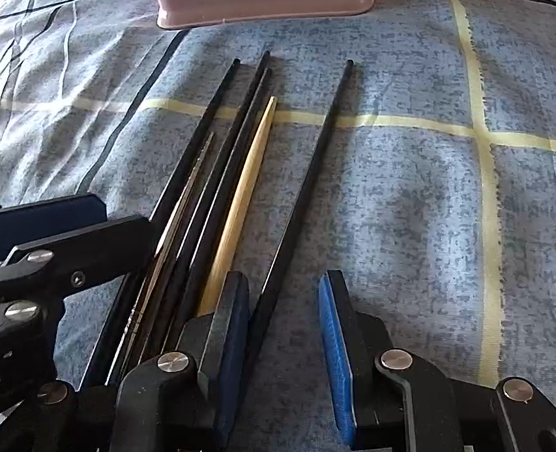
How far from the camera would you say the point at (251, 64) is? 20.0 centimetres
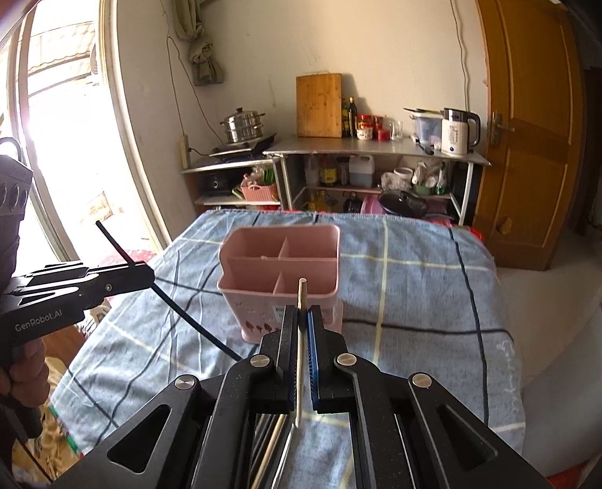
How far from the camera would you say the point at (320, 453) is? 19.0 centimetres
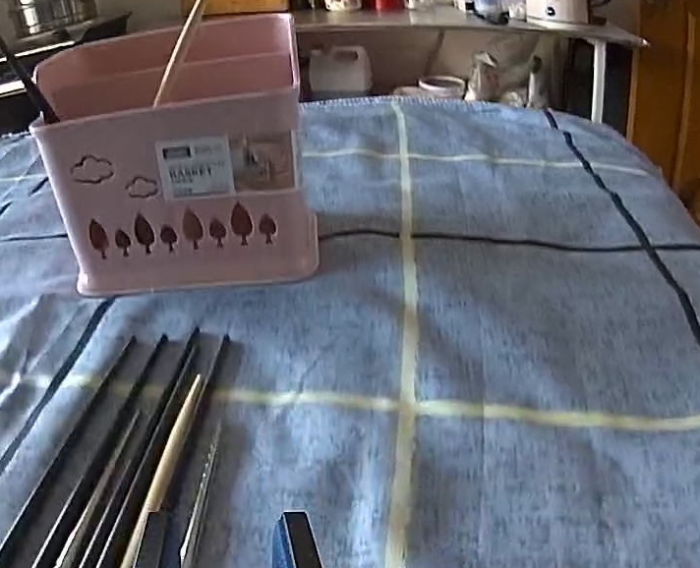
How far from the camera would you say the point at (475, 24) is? 120.3 centimetres
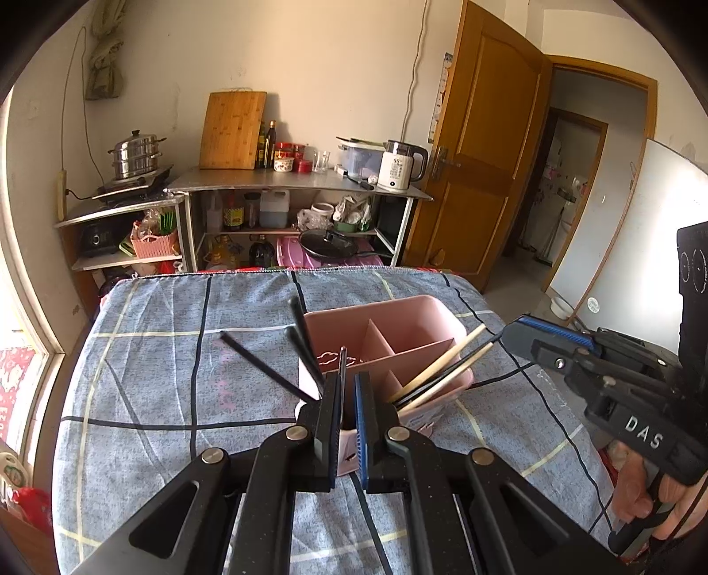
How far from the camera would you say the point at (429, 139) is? 142.7 centimetres
